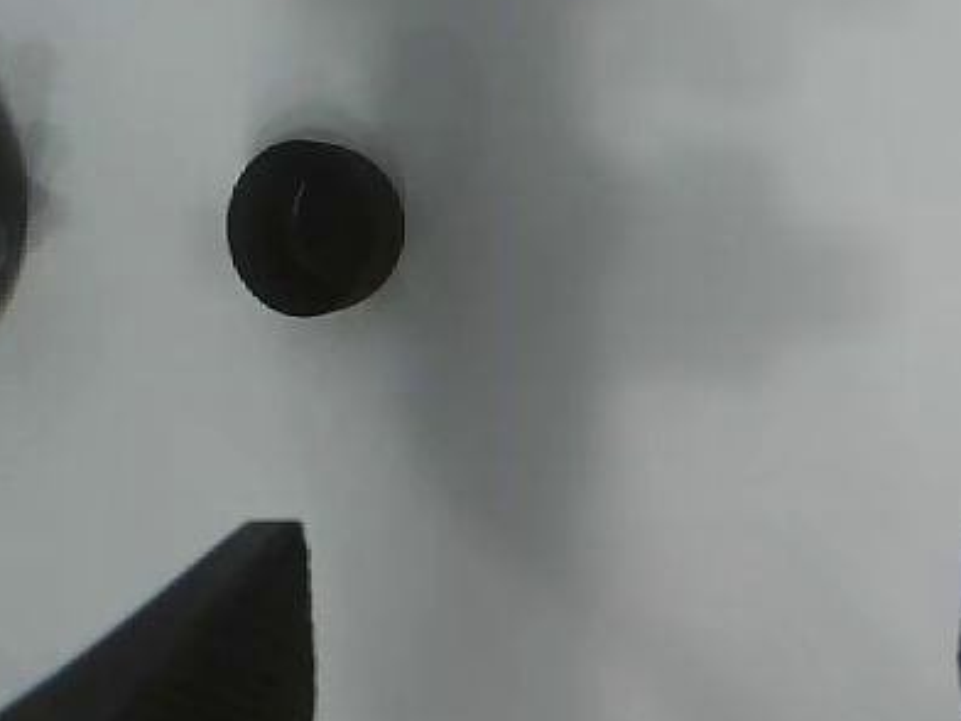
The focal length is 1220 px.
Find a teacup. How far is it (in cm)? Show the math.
Pixel: (315, 229)
Endpoints: (226, 229), (403, 229)
Size in the image = 403 - 226 = 177 px
True size ≈ 4.4 cm
Distance = focal length * true size / size in the image = 1220 * 4.4 / 177 = 30.3 cm
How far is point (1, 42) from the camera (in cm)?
37.8
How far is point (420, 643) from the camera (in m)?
0.355
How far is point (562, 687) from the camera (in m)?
0.342
